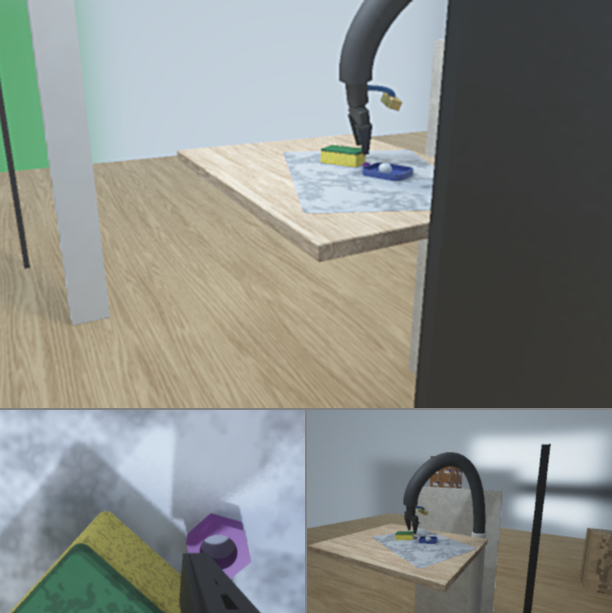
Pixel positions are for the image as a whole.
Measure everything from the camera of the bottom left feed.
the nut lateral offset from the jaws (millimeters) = right 39
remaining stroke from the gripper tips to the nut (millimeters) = 17
